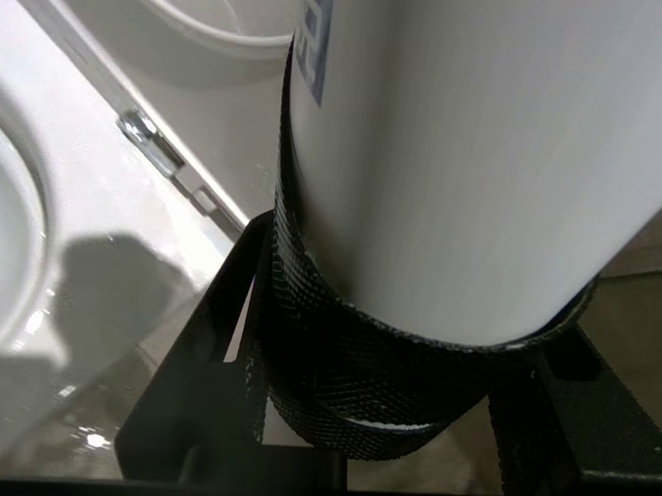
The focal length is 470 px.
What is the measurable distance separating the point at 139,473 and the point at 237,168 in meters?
0.28

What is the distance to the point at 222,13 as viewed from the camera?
0.28 m

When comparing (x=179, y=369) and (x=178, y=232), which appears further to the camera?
(x=178, y=232)

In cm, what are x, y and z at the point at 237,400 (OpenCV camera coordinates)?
(-1.5, 2.5, 7.5)

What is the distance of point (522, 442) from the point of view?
8.4 centimetres

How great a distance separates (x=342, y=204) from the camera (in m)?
0.06

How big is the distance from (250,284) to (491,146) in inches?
2.68

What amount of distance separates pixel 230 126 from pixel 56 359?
19.7 centimetres

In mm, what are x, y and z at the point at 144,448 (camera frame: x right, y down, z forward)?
(-27, 29, 66)

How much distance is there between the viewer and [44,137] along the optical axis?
1.087 ft

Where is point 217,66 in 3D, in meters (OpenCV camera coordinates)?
(-0.070, -0.112, 0.286)

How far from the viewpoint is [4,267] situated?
38.8 centimetres

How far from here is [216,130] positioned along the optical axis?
0.32 m

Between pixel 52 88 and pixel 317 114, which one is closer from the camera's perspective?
pixel 317 114

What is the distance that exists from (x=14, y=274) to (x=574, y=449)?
1.411 feet

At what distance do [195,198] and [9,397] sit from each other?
0.19 meters

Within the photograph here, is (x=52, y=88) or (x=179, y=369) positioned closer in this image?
(x=179, y=369)

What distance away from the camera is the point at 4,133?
0.36m

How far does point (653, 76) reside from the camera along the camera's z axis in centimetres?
4.3

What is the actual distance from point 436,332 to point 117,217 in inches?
13.13

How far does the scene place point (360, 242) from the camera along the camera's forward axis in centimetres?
6.4
